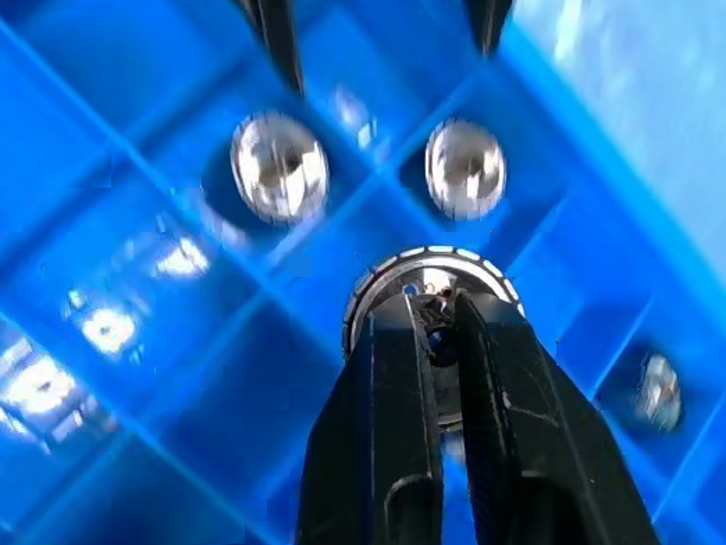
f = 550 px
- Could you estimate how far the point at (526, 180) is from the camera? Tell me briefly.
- Its depth is about 18.7 centimetres.
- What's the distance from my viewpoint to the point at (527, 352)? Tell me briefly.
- Close to 7.6 centimetres.
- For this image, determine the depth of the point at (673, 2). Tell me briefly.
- Somewhere near 27.2 centimetres.
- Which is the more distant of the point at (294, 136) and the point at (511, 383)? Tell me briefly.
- The point at (294, 136), I'd say.
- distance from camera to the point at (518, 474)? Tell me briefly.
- 6.0 centimetres from the camera.
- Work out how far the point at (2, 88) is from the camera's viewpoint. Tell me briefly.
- Maybe 16.0 centimetres.
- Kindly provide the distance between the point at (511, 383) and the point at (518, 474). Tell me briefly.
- Around 1.3 centimetres, point to point.
